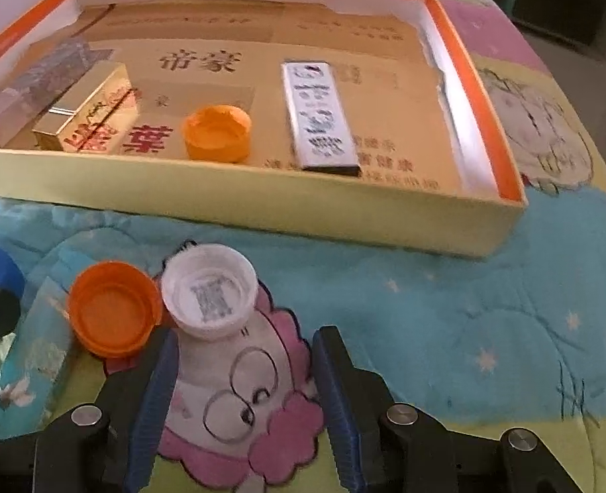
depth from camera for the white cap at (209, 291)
Around 135 mm
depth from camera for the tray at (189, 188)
Around 136 mm
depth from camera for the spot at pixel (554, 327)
Around 140 mm
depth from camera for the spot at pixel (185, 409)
Around 114 mm
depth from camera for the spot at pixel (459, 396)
Around 123 mm
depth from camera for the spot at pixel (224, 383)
Around 120 mm
